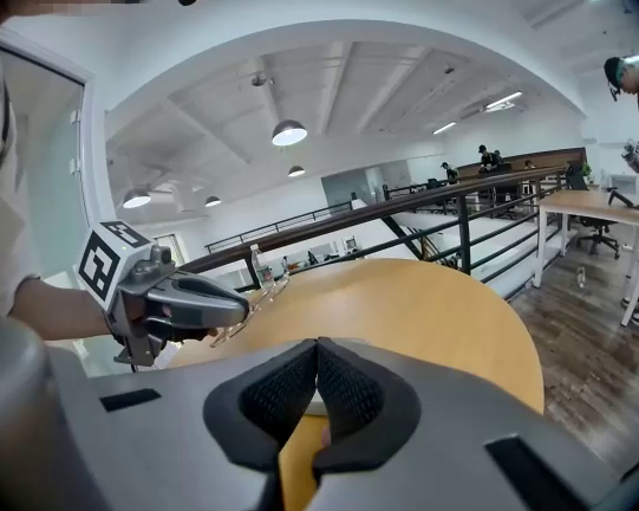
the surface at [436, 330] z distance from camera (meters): 0.33
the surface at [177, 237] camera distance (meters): 4.99
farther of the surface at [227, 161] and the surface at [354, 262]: surface at [227, 161]
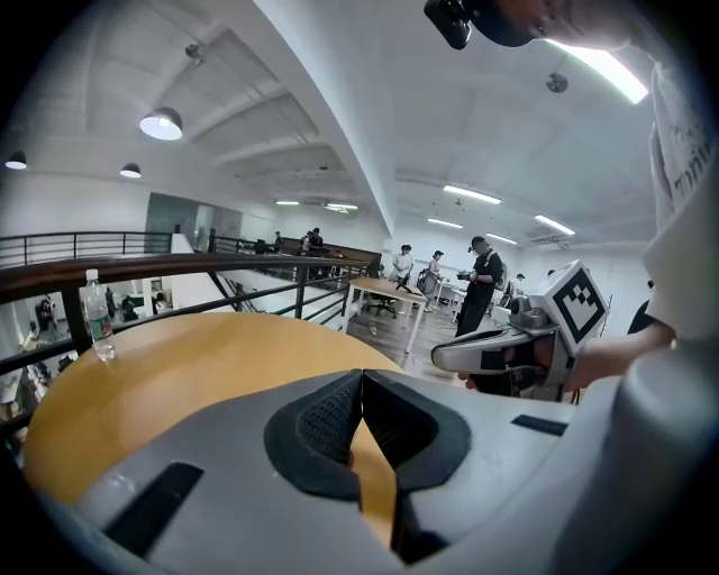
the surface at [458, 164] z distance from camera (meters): 2.84
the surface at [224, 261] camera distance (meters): 0.63
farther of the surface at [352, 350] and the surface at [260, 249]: surface at [260, 249]
